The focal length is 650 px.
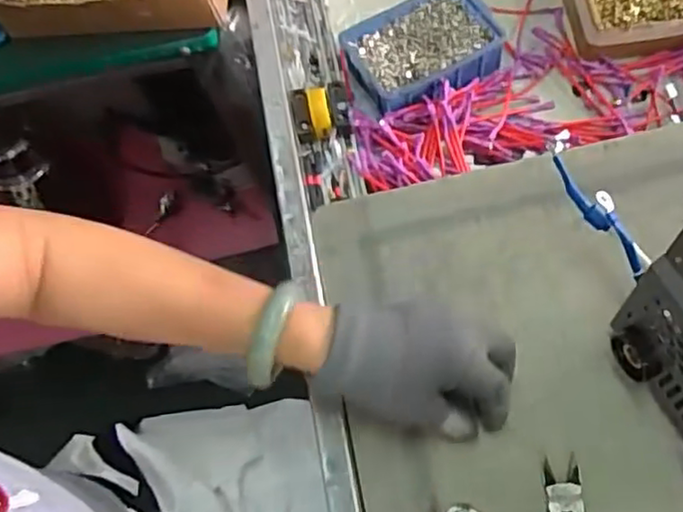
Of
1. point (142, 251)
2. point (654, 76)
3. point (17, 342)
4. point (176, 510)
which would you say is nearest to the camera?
point (142, 251)

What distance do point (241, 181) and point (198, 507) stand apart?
23.13 inches

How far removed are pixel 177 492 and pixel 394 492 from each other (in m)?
0.183

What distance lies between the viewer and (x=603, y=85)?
655mm

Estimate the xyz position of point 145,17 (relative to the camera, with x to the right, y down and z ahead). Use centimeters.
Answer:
(-17.5, -21.7, 63.7)

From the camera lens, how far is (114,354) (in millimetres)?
1268

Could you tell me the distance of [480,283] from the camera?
50.2cm

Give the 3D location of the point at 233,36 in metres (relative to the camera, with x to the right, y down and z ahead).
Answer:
(-0.100, -0.211, 0.659)

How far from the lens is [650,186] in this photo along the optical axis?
1.702ft

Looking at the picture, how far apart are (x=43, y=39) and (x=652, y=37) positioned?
59.8 centimetres

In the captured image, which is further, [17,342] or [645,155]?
[17,342]

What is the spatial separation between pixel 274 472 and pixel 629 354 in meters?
0.308

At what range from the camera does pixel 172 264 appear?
43.4 cm

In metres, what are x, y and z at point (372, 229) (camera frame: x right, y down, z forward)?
(0.028, -0.021, 0.542)

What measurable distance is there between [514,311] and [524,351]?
0.032 m

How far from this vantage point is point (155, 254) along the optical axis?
437mm

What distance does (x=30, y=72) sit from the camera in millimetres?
702

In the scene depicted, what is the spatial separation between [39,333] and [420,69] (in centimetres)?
64.4

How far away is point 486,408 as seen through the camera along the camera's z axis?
1.430 feet

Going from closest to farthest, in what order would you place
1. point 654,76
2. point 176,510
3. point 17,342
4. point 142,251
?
point 142,251, point 176,510, point 654,76, point 17,342

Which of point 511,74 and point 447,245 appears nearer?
point 447,245

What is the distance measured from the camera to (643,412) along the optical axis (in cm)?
44.4

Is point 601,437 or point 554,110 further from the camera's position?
point 554,110
